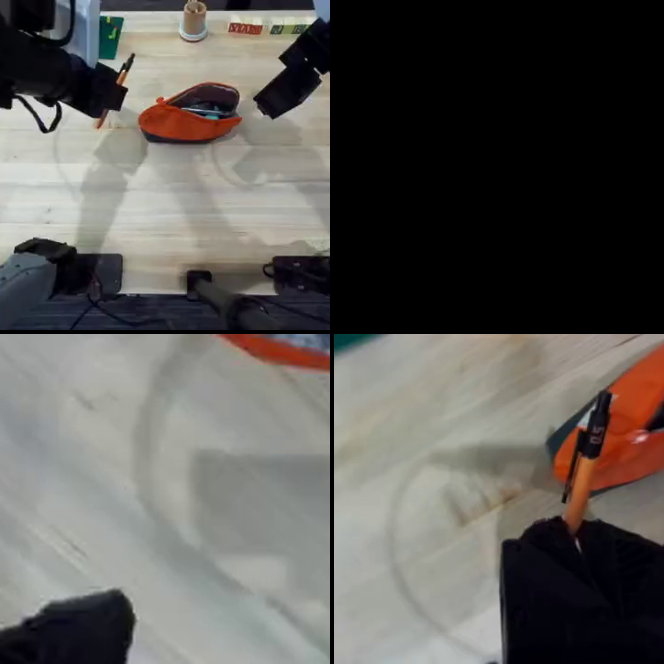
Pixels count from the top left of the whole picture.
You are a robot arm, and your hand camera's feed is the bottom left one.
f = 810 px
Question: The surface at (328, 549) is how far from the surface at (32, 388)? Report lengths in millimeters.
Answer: 167 mm

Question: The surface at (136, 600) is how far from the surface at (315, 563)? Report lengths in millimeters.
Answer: 98 mm

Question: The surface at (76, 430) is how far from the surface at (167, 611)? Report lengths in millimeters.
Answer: 106 mm

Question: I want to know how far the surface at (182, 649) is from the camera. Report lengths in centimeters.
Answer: 44.3 cm

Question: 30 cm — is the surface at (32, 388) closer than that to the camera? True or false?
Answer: false

